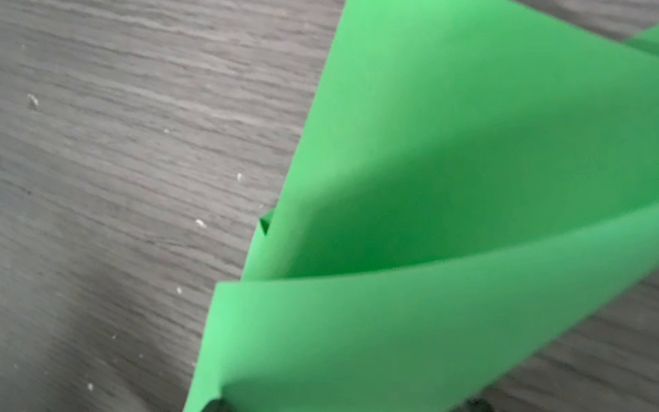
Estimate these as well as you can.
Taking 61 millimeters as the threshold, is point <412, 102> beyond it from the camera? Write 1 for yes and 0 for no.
1
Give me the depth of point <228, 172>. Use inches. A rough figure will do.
5 inches or so.
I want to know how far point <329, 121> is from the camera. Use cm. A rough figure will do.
10 centimeters, roughly.
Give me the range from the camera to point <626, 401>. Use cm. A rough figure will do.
Depth: 9 centimeters.
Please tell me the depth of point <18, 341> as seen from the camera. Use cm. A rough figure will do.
16 centimeters, roughly.
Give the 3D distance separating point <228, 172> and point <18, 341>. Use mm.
About 103 millimeters.
